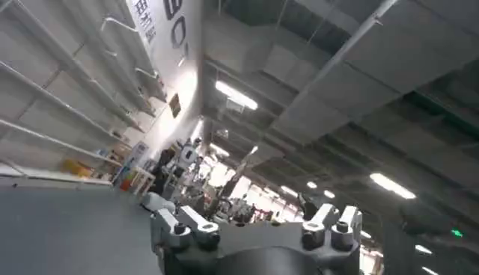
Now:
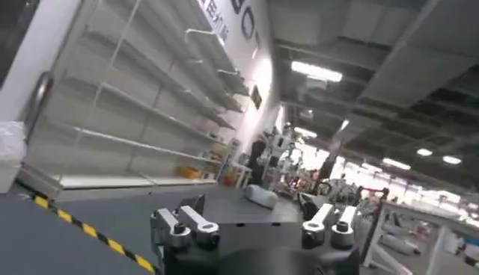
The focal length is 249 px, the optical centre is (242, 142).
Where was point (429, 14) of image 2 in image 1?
[325, 74]
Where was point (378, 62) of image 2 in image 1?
[288, 101]
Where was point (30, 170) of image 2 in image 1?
out of view
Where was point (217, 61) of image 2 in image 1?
[136, 59]
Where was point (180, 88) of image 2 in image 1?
[85, 76]
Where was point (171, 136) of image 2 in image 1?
[63, 125]
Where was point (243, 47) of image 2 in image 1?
[169, 54]
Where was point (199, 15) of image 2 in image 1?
[123, 7]
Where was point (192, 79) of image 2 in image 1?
[103, 70]
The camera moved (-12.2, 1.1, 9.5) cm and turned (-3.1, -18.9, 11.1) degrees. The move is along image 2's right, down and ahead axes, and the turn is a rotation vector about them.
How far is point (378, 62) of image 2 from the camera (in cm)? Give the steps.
Match in image 1: (288, 101)
Lens distortion: small
Without the rotation = (288, 101) rotated by (3.1, 18.9, -11.1) degrees = (371, 63)
Parallax in x = 371 − 378 = -7 px, too small to triangulate
Depth ≈ 449.0 cm
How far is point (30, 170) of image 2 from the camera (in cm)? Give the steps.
Match in image 1: out of view, so can't triangulate
Depth ≈ 141.5 cm
